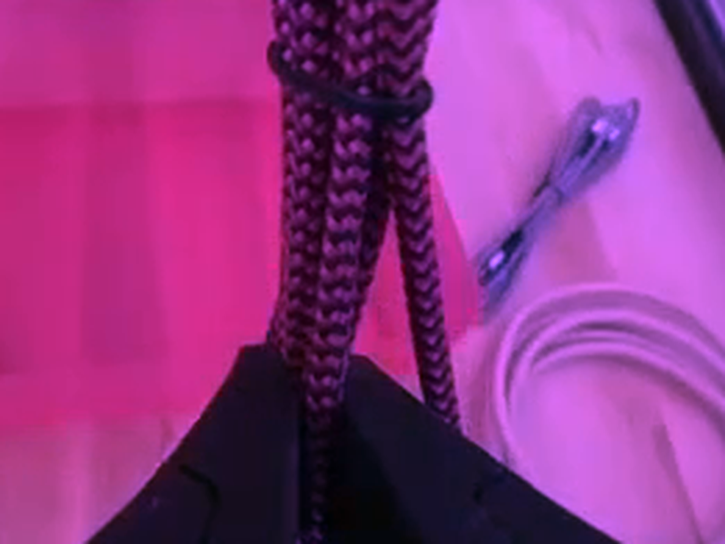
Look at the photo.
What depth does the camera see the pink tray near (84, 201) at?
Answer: Approx. 41.2 cm
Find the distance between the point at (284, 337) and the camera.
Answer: Approx. 9.7 cm
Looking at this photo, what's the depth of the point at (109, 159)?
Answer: Approx. 42.7 cm
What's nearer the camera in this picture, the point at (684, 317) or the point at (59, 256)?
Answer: The point at (59, 256)
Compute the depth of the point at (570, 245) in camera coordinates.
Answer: Approx. 48.0 cm
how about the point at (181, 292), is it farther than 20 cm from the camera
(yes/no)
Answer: Yes
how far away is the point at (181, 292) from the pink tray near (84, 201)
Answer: Approx. 6.6 cm
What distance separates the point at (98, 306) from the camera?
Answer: Approx. 38.7 cm
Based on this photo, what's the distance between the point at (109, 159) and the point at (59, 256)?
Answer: Approx. 6.0 cm
